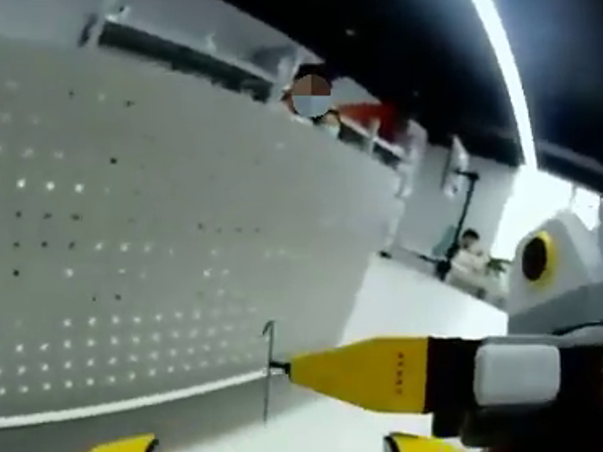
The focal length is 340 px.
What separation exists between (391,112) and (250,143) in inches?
183.09

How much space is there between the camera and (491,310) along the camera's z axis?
5.370 ft

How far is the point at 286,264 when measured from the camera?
1.519ft

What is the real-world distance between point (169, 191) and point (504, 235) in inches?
203.78

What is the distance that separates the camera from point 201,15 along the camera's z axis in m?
2.631

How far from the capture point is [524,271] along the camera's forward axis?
6.13 inches

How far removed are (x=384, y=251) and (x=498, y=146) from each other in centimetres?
385.4

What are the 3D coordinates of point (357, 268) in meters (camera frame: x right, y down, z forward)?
(0.100, 0.074, 0.608)

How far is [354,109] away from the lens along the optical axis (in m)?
4.150

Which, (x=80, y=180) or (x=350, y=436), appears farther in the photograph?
(x=350, y=436)

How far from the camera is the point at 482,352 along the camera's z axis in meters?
0.097

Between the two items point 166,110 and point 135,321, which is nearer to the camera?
point 166,110

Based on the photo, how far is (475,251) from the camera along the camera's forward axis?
433.2 centimetres

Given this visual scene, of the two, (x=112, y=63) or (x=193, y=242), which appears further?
(x=193, y=242)

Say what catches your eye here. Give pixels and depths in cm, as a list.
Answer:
- pegboard [101, 222]: 26.7 cm

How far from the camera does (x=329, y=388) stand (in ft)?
0.358

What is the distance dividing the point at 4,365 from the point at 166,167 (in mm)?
250

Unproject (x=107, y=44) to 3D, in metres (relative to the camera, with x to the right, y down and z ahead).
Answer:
(-1.344, -1.397, 1.982)
